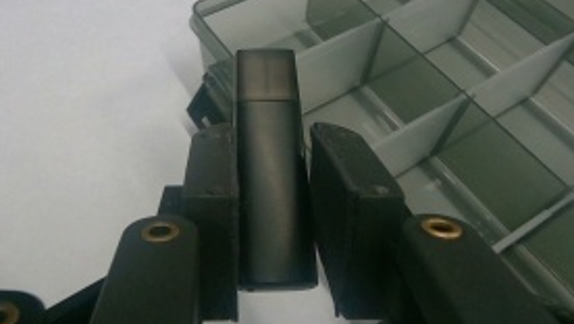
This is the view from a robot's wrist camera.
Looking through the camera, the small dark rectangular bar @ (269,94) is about 12.6 centimeters away.
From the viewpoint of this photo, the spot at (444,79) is 17.9 centimeters away.
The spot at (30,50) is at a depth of 22.7 centimeters.
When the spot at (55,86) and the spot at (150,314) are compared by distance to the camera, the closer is the spot at (150,314).
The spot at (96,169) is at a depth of 19.3 centimeters.
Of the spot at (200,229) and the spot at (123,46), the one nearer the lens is the spot at (200,229).
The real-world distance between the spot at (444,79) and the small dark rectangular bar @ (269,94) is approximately 8.4 centimeters.
